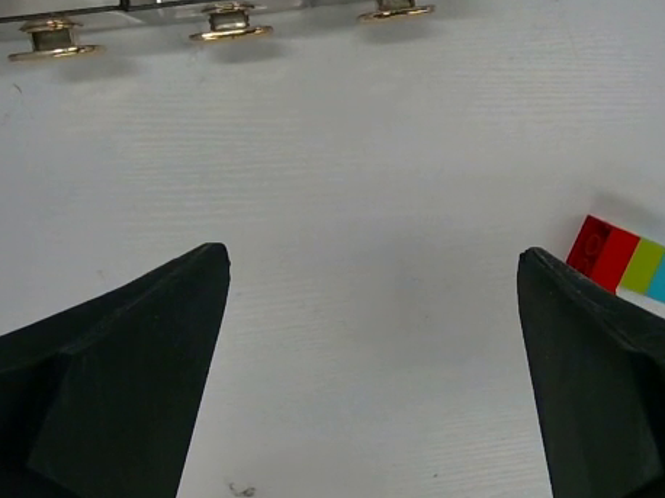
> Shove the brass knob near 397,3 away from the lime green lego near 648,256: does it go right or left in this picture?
left
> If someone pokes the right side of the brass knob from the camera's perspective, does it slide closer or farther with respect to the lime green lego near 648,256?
farther
